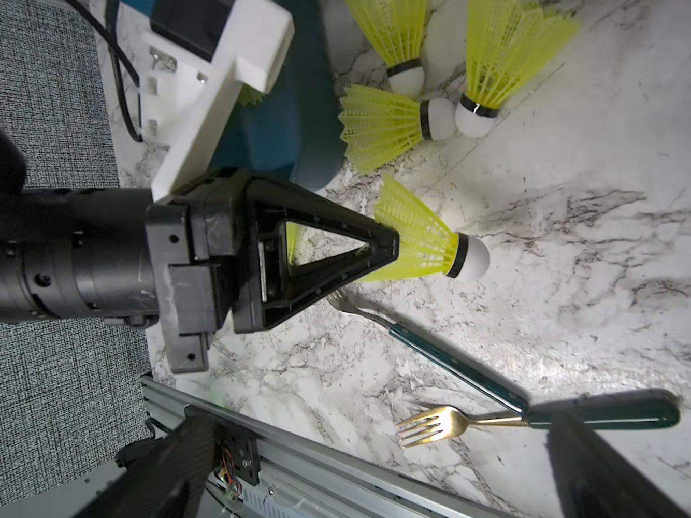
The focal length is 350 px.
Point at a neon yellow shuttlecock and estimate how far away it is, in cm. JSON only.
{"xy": [388, 123], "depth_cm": 24.8}
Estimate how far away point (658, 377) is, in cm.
20.2
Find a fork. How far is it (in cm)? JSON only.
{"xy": [450, 362], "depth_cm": 27.4}
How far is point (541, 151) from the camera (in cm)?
22.5
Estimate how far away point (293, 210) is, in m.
0.163
